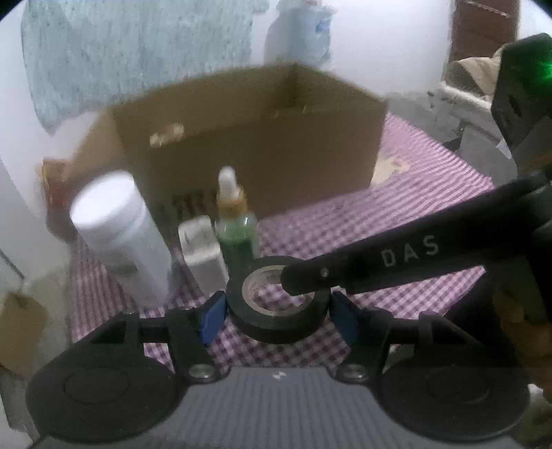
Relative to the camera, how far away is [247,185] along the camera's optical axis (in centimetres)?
22.7

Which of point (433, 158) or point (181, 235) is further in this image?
point (433, 158)

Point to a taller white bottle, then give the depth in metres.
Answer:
[120,235], 0.142 metres

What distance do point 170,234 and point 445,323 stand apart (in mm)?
227

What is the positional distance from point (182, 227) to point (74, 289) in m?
0.155

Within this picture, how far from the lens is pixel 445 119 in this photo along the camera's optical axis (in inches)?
23.13

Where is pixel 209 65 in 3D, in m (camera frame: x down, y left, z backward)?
(-0.945, 0.378, -1.167)

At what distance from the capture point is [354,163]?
25.6cm

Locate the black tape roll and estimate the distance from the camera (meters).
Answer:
(278, 316), 0.129 meters

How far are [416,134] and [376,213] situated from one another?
25.9cm

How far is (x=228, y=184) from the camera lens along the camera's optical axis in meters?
0.158

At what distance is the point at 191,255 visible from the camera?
0.175 metres

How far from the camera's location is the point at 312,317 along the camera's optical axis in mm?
127

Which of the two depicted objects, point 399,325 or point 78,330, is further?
point 78,330

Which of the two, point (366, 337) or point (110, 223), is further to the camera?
point (110, 223)

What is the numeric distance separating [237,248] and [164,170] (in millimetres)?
85

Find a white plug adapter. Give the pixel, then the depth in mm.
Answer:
[201, 257], 177 mm

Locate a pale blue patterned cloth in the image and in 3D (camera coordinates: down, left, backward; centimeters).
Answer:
(138, 51), at (-93.3, 71.2, -91.4)

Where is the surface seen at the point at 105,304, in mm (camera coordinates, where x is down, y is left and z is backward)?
(65, 160, -194)

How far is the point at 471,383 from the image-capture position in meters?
0.043

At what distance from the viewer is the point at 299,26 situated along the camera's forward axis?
3.538 feet
